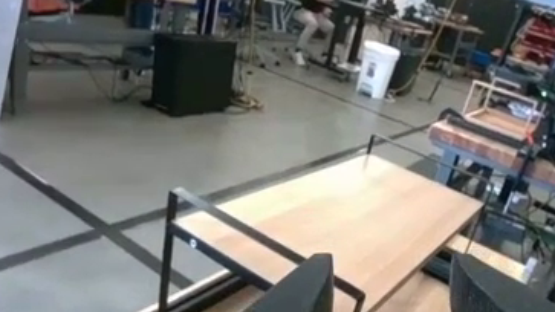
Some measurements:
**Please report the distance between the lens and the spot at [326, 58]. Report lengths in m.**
Close to 5.540 metres.

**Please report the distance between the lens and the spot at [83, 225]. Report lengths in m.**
Close to 2.297 metres.

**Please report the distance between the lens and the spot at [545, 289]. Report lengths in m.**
Close to 0.704 metres.

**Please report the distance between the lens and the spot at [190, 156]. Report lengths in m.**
Close to 3.264 metres.

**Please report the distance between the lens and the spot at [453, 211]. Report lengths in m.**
Close to 0.630 metres.

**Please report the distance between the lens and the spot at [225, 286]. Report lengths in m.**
Close to 0.613 metres.

